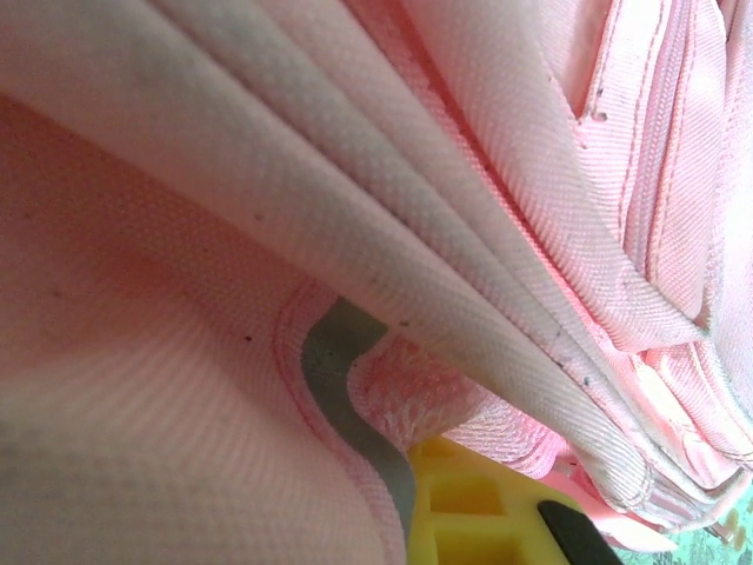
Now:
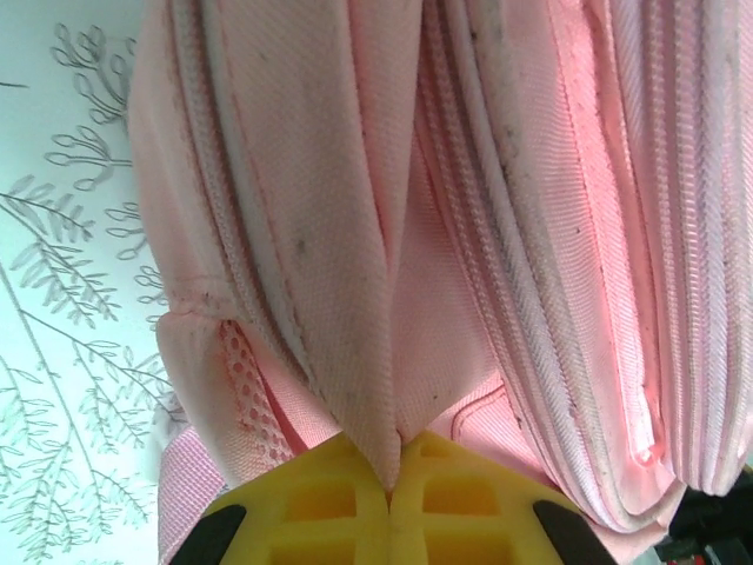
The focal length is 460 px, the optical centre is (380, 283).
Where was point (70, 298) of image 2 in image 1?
out of view
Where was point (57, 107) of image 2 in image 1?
out of view
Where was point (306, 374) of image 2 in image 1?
moved
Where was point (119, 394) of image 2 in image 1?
out of view
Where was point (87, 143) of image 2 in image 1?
out of view
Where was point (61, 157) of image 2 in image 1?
out of view
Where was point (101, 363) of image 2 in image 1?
out of view
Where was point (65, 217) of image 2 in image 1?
out of view
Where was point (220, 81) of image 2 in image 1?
out of view
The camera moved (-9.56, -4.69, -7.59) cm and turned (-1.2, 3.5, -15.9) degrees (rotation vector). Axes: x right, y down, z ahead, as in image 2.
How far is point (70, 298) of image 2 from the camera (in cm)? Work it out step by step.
In image 1: out of view, so can't triangulate
Depth by eye: about 14.1 cm
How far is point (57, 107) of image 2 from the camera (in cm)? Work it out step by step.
In image 1: out of view, so can't triangulate
Depth by eye: about 12.6 cm
